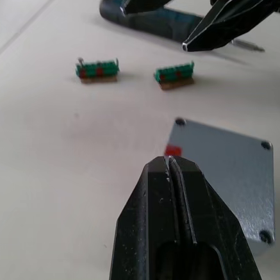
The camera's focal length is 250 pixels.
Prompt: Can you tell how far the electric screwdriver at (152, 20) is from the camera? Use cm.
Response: 34.7

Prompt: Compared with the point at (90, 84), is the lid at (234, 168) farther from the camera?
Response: no

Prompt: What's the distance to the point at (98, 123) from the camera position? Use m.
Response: 0.256

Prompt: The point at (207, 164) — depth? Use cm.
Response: 16.4

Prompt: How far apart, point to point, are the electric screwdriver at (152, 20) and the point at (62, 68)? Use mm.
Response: 140

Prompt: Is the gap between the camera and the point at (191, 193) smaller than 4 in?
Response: yes

